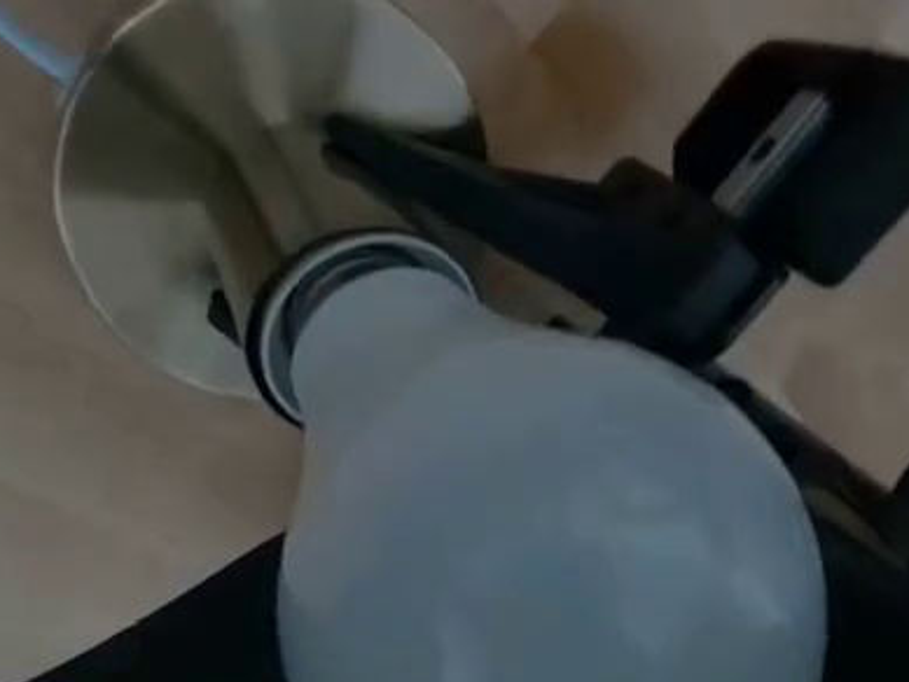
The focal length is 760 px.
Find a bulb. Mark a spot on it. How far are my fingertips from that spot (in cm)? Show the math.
Where the fingertips would meet: at (527, 553), depth: about 10.9 cm
Bulb: at (550, 594), depth: about 6.5 cm
Forward = object depth - fingertip depth = 6.5 - 10.9 = -4.4 cm
Right of the fingertips: about -0.2 cm
Down from the fingertips: about -0.4 cm
Straight-line distance = sqrt(forward^2 + right^2 + down^2) = sqrt((-4.4)^2 + (-0.2)^2 + (-0.4)^2) = 4.4 cm
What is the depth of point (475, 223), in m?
0.154
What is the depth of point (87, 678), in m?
0.063
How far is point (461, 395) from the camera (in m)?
0.070
